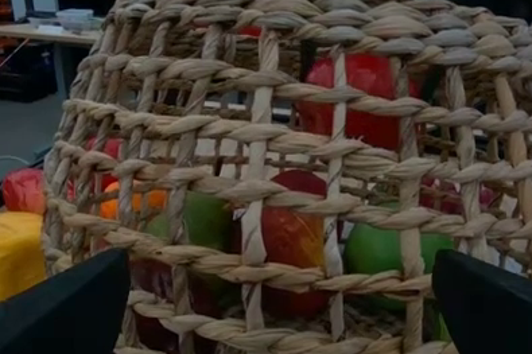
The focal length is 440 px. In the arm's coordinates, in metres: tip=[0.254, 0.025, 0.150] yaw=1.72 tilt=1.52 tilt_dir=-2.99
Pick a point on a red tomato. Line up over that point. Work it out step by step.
Red tomato: at (24, 181)
Going straight down, the gripper lands: below the image
Offset right in the image ≈ -0.226 m
Offset up in the image ≈ 0.299 m
Image right, in the arm's axes = (cos(yaw), sin(yaw)) = (cos(1.72), sin(1.72)) = (-0.149, 0.989)
Image up, in the arm's axes = (-sin(yaw), cos(yaw)) = (-0.989, -0.149)
Move = offset right × image right + offset up × image up = -0.226 × (-0.149, 0.989) + 0.299 × (-0.989, -0.149) = (-0.262, -0.268) m
Goal = tip + move = (0.254, 0.025) + (-0.262, -0.268) = (-0.008, -0.243) m
Distance to move = √((-0.262)² + (-0.268)²) = 0.375 m
Lined up already (within 0.02 m)? 0.375 ≥ 0.02, so no
